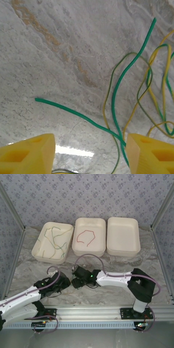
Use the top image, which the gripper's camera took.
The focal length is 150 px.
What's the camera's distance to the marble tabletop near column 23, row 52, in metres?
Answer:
0.121 m.
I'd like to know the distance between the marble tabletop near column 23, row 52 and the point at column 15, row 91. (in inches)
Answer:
approx 1.3 in
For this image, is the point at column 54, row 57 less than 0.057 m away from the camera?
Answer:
No.
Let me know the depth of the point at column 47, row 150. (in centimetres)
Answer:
The camera is 8.0 cm from the point at column 47, row 150.
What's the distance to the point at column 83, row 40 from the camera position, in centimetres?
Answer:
The depth is 14.1 cm.
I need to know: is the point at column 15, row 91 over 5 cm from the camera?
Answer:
Yes.
